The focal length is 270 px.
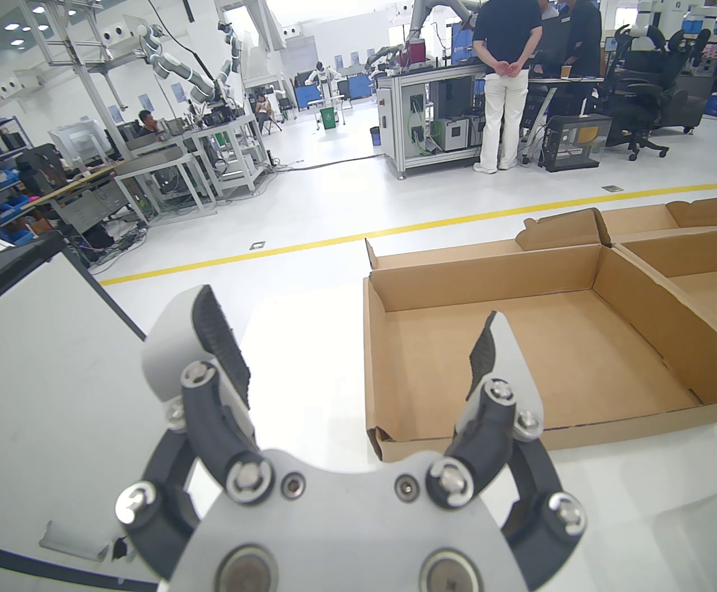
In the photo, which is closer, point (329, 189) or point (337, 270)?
point (337, 270)

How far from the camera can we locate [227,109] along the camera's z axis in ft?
11.094

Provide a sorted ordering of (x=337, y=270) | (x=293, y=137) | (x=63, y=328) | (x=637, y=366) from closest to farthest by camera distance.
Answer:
1. (x=637, y=366)
2. (x=63, y=328)
3. (x=337, y=270)
4. (x=293, y=137)

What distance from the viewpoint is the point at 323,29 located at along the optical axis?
4405mm

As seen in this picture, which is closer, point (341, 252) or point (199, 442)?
point (199, 442)

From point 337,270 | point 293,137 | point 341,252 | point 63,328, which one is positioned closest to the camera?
point 63,328

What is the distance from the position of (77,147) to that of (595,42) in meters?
5.499

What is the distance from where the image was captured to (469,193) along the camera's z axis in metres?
2.442

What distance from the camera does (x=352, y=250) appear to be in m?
2.065

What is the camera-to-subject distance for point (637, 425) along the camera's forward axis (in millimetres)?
192

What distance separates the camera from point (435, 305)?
387 millimetres

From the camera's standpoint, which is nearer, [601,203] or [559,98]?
[601,203]

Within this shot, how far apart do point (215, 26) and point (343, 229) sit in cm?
439.5

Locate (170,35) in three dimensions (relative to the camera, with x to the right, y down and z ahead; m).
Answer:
(-2.065, -3.038, 2.780)

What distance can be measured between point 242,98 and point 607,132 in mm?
4981

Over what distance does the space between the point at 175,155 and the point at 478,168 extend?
355.0 centimetres

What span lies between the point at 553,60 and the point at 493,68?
2.621 ft

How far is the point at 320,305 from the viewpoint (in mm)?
442

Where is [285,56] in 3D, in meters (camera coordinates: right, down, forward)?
(-1.274, -4.857, 5.096)

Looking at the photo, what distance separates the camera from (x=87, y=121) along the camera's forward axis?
3057mm

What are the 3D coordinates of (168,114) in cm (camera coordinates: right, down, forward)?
(-295.8, -302.4, 414.1)

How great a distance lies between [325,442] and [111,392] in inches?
15.76

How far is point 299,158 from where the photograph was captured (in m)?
4.335
